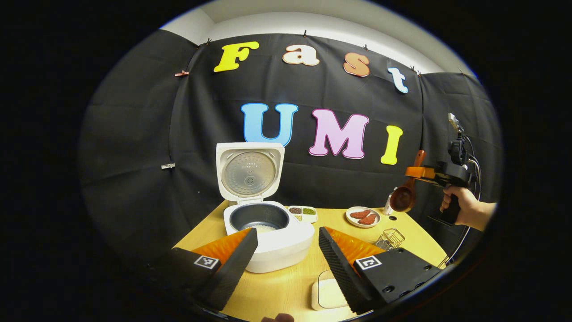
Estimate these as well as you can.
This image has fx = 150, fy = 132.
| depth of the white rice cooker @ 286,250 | 29.7 centimetres. |
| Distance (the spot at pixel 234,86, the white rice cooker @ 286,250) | 96.2 centimetres. |
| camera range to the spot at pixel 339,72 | 68.9 centimetres. |
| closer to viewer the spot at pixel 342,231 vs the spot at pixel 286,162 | The spot at pixel 342,231. |
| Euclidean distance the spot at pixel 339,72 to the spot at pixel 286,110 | 47.2 centimetres. |
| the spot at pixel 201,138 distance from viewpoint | 79.1 centimetres. |
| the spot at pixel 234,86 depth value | 73.0 centimetres. |
